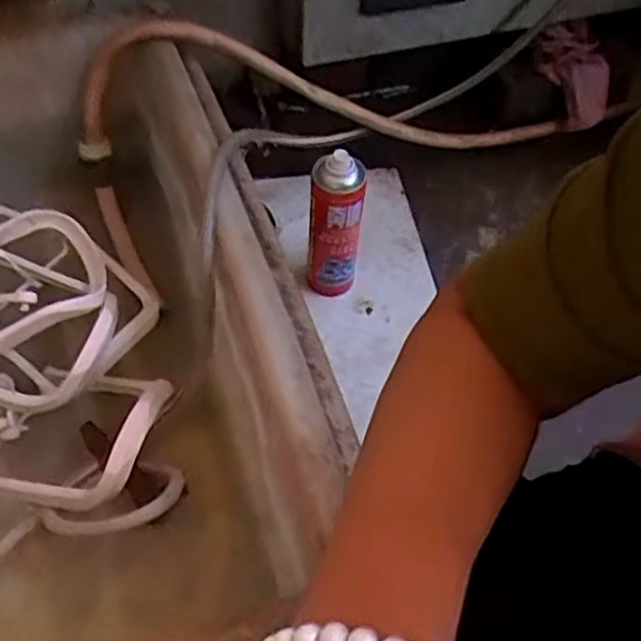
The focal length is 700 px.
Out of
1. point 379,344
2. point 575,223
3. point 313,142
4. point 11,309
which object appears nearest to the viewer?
point 575,223

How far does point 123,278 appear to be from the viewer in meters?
0.91

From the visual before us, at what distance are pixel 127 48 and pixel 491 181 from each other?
67.8 centimetres

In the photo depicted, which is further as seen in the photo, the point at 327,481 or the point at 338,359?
the point at 338,359

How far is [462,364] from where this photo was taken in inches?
12.93

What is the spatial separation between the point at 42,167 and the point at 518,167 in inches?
32.22

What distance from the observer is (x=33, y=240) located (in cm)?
90.8

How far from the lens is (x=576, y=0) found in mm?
1113

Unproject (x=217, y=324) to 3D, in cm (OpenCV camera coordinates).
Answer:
(-12.2, 0.5, 83.2)

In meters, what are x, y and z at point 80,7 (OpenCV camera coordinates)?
(-0.343, -0.448, 1.008)

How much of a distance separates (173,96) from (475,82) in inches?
21.42

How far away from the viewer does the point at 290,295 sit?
0.72 m

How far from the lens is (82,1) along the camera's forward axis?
1007 mm

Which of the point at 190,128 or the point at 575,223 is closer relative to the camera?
the point at 575,223

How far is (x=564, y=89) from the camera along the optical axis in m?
1.31

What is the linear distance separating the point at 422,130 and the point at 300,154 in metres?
0.24

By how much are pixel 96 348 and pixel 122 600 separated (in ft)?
0.94

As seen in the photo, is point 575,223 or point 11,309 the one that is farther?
point 11,309

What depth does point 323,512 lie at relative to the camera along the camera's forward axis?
0.56 meters

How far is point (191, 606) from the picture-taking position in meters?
0.71

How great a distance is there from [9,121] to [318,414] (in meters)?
0.66

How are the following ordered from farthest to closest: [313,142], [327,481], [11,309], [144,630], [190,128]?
[313,142] > [190,128] > [11,309] > [144,630] > [327,481]

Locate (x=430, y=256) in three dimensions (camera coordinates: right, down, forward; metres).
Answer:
(0.185, -0.107, 1.177)
